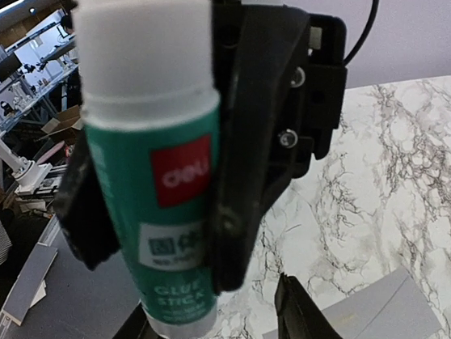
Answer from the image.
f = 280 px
Reading the scene right to left like a line of text, which comes first, the green-and-white glue stick at (156,165) or the envelope at (378,319)? Return JSON.
=> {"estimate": "the envelope"}
Suppose the lens is sharp at the distance of the envelope at (378,319). Is the green-and-white glue stick at (156,165) blurry from being in front of the focus or behind the focus? Return JSON.
=> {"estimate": "in front of the focus"}
If the camera's view of one object were obstructed by the other after lining them up, which would be doing the obstructing, the green-and-white glue stick at (156,165) or the envelope at (378,319)? Return JSON.
=> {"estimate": "the green-and-white glue stick"}
Which direction, left or right, must x grow across the image so that the green-and-white glue stick at (156,165) gets a larger x than the envelope at (378,319)? Return JSON.
=> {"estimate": "left"}
